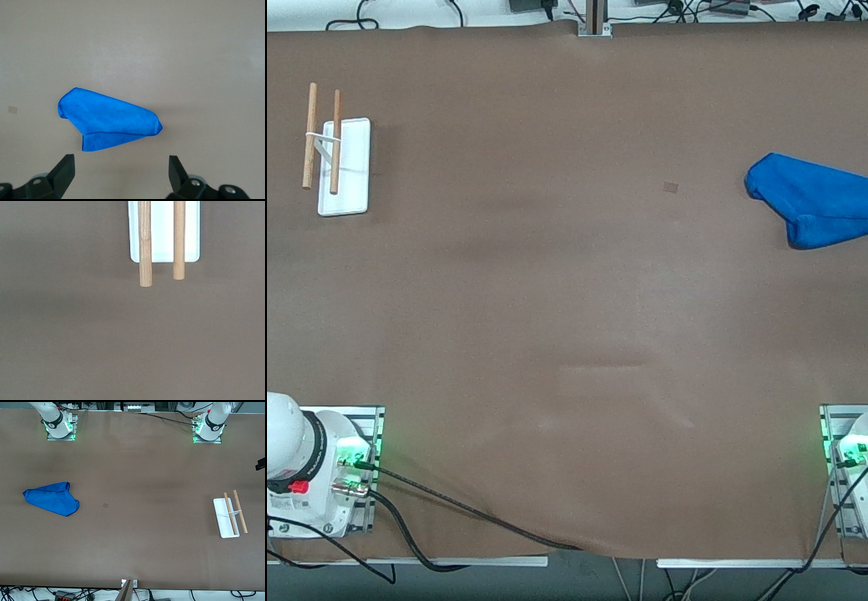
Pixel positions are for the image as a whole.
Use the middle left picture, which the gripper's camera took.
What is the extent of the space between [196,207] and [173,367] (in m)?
0.269

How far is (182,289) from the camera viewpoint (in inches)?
21.86

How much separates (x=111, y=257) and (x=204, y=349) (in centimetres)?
21.6

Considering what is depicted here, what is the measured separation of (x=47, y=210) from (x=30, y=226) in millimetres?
37

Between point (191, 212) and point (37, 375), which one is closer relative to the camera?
point (191, 212)

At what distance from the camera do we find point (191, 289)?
55.3cm

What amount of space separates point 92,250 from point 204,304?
0.196 m

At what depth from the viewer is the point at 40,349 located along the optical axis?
61.5 cm

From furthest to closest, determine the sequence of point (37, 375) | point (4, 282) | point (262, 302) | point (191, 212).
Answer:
point (37, 375), point (4, 282), point (262, 302), point (191, 212)

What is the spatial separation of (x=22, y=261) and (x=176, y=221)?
0.269 metres

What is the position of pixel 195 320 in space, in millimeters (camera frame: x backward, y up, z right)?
(-569, -33, 104)

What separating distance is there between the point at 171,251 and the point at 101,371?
0.801 ft

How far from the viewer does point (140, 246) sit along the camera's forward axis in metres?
0.410

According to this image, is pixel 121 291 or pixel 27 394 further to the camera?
pixel 27 394

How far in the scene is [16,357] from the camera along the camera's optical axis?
2.049 feet

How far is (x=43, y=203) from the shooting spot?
1.760 ft

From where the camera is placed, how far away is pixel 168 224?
1.614 feet

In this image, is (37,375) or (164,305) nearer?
(164,305)

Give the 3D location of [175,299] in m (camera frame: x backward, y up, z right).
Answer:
(-0.562, 0.001, 0.071)

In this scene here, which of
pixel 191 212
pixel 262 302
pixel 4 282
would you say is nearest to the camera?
pixel 191 212

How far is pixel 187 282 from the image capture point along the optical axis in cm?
55.0

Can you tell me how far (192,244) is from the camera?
518mm

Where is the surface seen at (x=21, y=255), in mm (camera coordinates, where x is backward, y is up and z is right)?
(-566, 70, -169)
